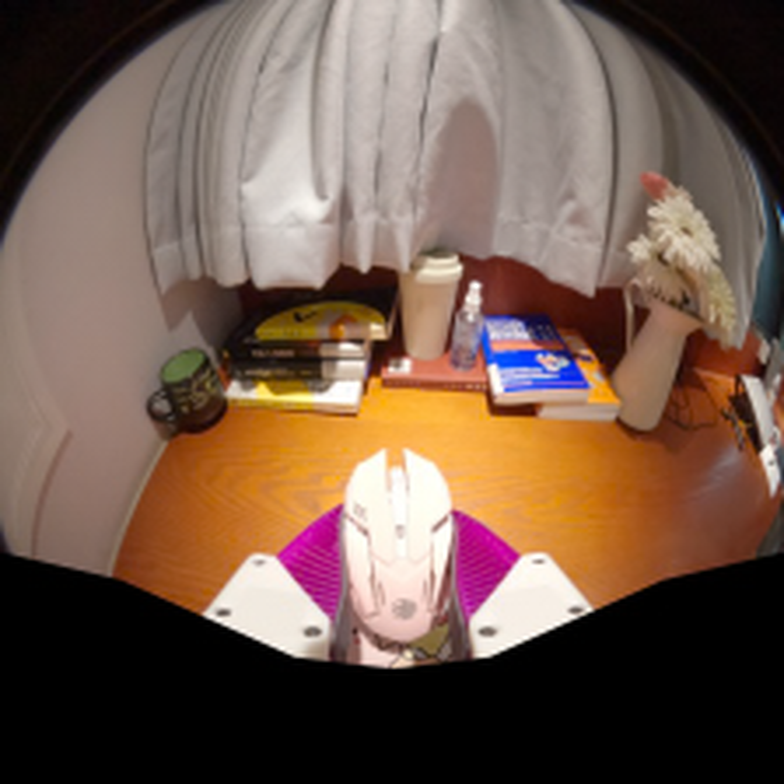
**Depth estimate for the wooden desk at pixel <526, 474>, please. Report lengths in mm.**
341 millimetres.

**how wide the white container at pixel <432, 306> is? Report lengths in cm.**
6.8 centimetres.

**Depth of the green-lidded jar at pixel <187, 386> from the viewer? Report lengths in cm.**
34.2 centimetres.

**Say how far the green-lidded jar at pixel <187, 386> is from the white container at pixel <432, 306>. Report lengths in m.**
0.352 metres.

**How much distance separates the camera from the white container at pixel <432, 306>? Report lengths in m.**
0.406 metres.

